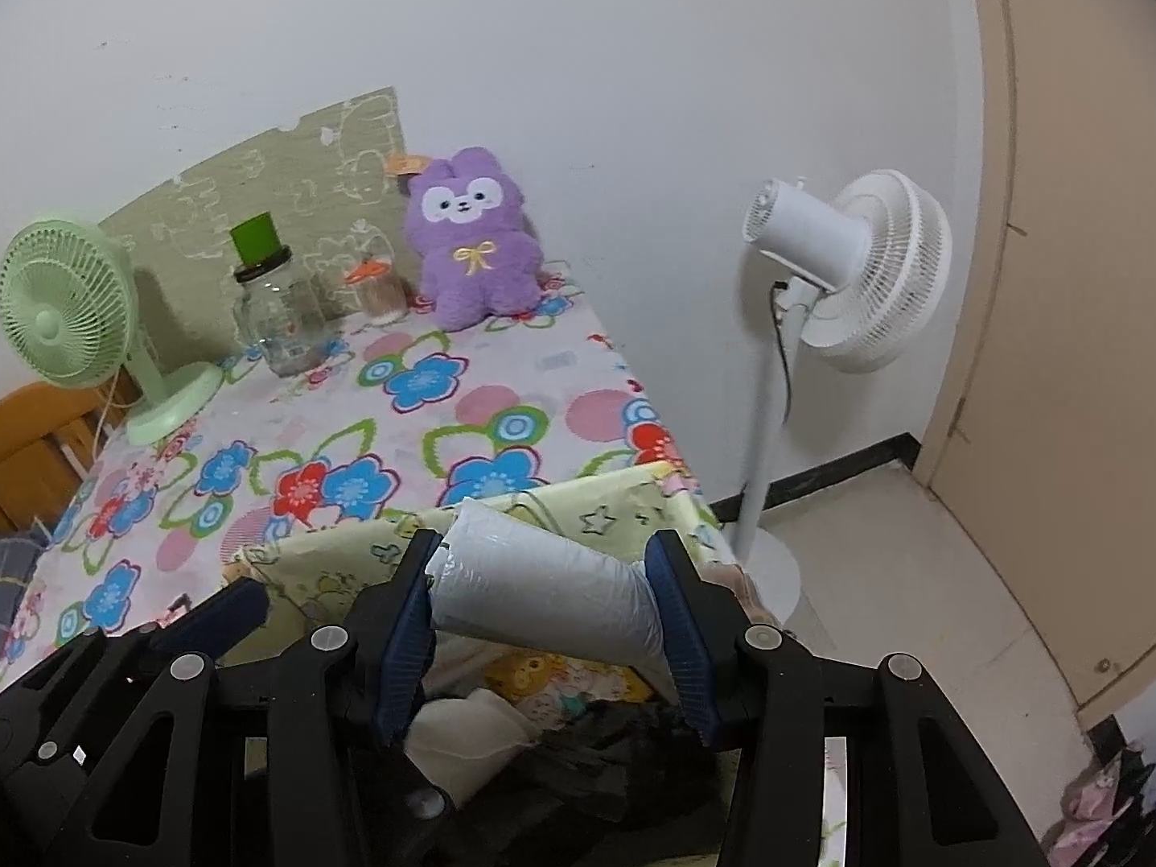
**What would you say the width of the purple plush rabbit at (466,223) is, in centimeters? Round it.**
It's about 12 cm across.

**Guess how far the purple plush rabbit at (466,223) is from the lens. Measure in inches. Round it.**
20 in, roughly.

